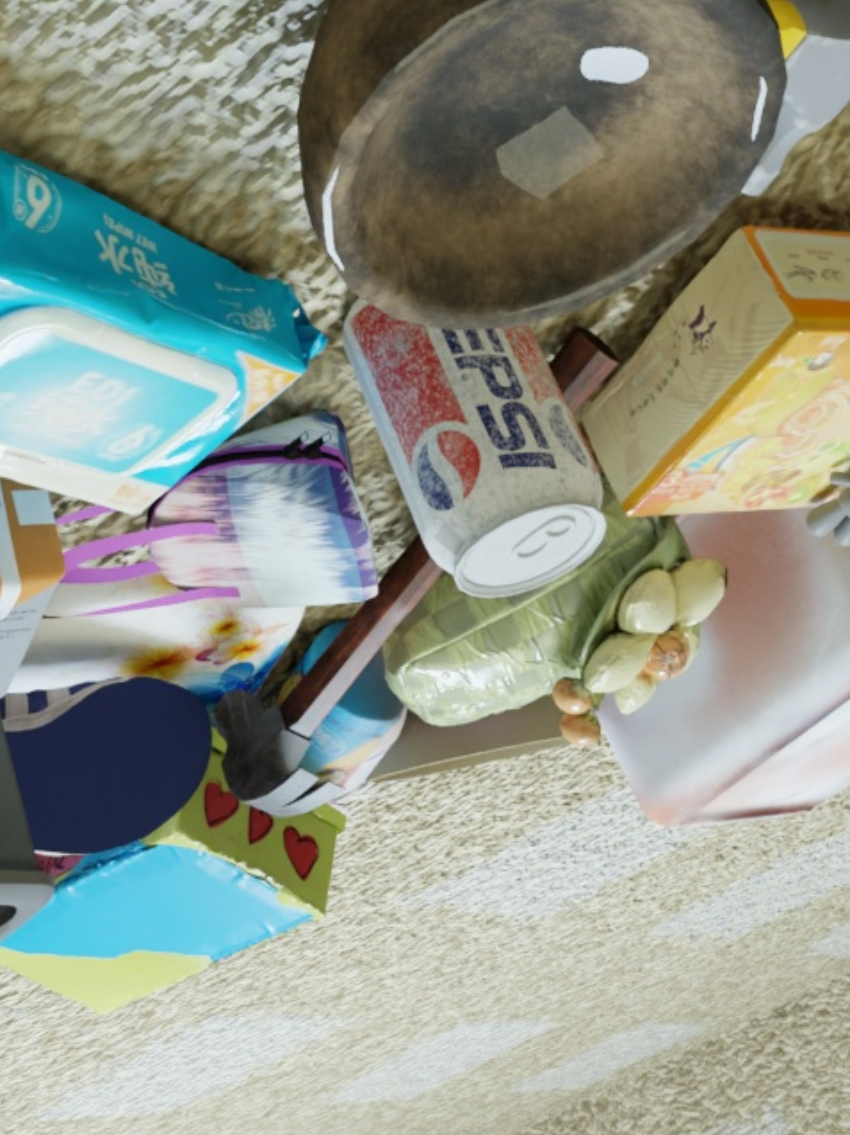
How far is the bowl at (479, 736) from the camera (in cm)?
106.3
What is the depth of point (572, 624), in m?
0.81
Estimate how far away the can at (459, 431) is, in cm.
69.5
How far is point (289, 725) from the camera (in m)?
0.81
